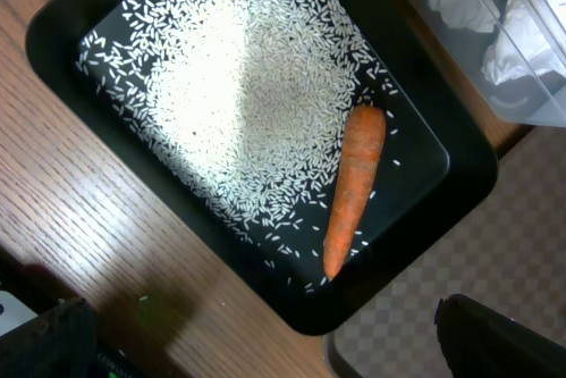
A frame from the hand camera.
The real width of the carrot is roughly 2.3 cm.
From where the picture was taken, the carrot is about 24.9 cm away.
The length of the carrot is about 13.0 cm.
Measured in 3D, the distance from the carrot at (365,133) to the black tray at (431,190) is 8.7 cm.
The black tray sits 29.2 cm from the camera.
